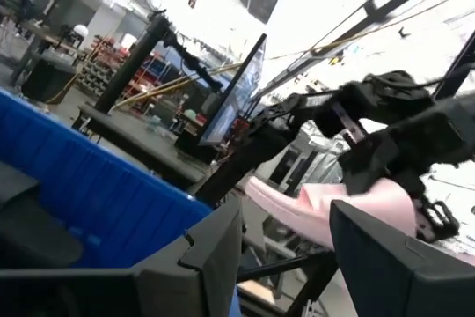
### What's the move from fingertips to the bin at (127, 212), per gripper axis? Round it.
Left: 24 cm; down: 19 cm; forward: 33 cm

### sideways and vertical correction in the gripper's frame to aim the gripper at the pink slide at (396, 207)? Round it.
Right: 11 cm; down: 7 cm

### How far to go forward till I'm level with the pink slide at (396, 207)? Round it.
12 cm

